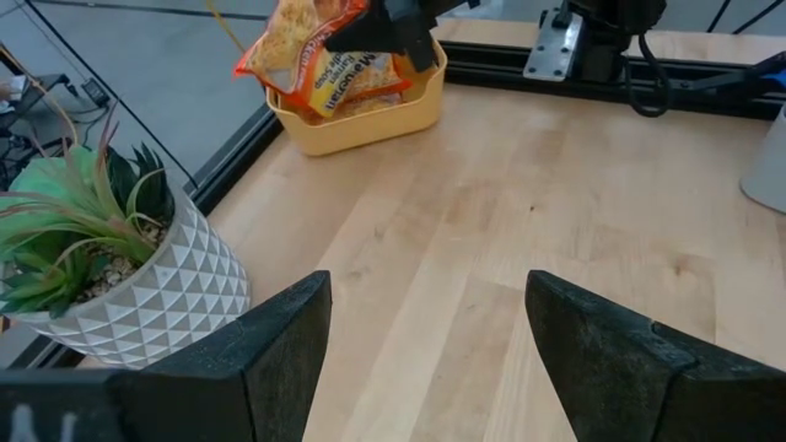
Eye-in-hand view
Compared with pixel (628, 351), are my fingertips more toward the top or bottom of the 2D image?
top
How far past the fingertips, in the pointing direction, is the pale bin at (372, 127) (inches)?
14.6in
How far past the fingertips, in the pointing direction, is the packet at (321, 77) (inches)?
13.9in
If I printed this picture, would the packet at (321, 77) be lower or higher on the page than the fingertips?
higher
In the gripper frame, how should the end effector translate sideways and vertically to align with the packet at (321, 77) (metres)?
left 0.091m and up 0.058m
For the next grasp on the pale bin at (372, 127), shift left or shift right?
left
